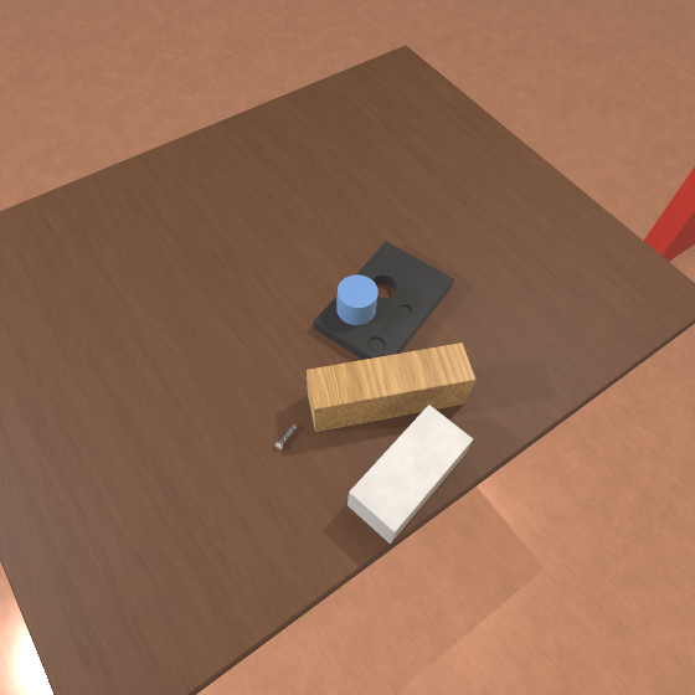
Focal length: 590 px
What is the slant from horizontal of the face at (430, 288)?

0 deg

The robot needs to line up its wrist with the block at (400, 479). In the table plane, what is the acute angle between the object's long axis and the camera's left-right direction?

48 deg

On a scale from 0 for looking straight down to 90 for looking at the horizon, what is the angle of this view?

31 deg

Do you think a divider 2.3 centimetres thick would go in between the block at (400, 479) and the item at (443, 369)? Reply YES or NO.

NO

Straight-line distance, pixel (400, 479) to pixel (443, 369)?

14.0 centimetres

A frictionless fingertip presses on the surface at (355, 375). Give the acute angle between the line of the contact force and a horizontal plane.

90 deg

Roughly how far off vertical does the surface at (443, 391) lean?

1 deg

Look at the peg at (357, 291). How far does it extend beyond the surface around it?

4.0 centimetres

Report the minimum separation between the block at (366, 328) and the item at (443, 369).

1.0 centimetres

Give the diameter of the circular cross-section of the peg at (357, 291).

5.2 centimetres

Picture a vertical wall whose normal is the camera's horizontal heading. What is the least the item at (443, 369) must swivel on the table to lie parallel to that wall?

12 deg

